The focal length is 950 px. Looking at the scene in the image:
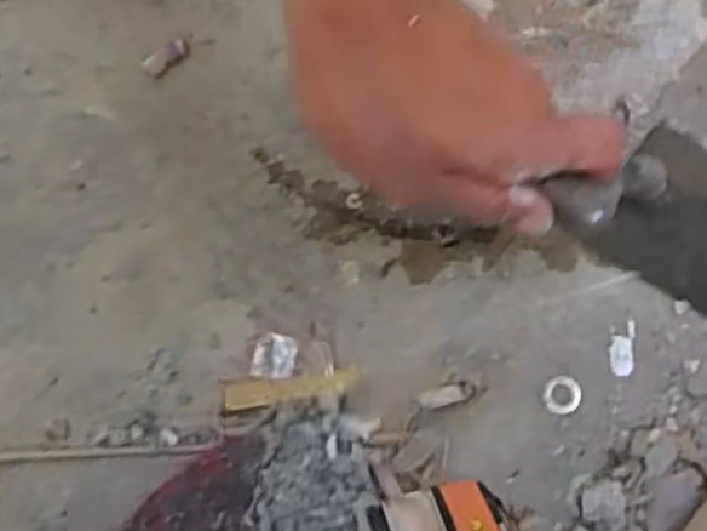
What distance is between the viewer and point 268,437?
423 mm

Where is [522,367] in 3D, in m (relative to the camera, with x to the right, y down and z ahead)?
(0.075, 0.045, 0.422)

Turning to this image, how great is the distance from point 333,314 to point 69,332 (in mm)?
120

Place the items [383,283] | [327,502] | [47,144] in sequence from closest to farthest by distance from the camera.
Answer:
1. [327,502]
2. [383,283]
3. [47,144]

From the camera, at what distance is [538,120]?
1.065ft

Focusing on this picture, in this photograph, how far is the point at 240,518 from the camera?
1.358ft

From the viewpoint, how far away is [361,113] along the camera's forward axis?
30.3cm

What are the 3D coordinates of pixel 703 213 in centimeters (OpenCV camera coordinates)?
(14.8, -2.1, 38.5)

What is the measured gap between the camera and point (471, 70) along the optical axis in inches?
12.22

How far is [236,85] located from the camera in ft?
1.577

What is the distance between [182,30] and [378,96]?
227 mm

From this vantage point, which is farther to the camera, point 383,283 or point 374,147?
point 383,283

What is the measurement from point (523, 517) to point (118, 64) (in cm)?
29.7

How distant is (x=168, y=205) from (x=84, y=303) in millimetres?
58

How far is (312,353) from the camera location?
43.6 centimetres

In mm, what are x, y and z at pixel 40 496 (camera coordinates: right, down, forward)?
(-130, 96, 442)

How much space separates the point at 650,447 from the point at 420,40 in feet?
0.676

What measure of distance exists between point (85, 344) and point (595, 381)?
0.752ft

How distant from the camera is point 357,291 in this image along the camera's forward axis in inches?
17.41

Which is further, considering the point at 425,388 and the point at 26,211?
the point at 26,211

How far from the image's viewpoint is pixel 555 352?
1.380ft

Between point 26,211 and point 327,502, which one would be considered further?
point 26,211

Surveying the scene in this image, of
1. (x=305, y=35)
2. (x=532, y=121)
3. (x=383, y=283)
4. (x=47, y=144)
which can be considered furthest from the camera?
(x=47, y=144)
